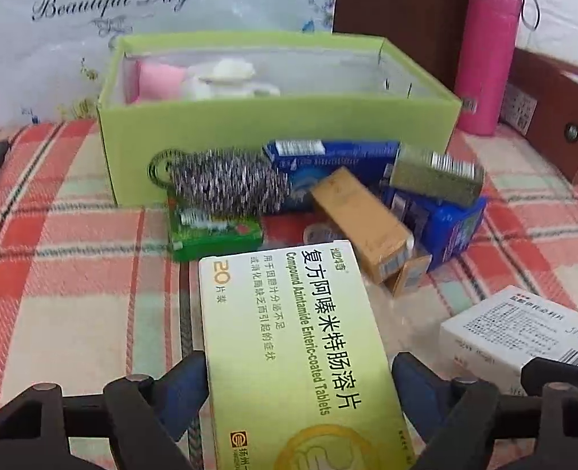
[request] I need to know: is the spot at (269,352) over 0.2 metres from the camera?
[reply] No.
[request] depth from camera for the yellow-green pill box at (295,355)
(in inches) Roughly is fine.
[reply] 5 inches.
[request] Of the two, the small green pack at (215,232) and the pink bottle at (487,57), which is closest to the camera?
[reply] The small green pack.
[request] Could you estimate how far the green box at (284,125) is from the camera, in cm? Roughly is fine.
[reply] 30 centimetres.
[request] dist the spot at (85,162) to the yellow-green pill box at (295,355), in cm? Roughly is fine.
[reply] 30 centimetres.
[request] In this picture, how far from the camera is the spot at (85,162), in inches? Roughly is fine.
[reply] 14 inches.
